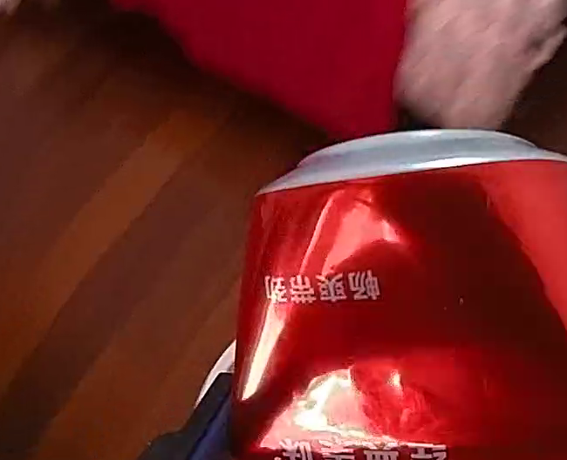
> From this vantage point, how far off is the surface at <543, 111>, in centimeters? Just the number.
93.2
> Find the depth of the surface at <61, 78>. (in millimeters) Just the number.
1239
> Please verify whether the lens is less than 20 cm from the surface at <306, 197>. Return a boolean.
True
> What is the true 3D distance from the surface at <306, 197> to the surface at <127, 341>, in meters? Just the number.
0.801
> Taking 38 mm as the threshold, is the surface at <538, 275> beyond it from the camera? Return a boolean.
True
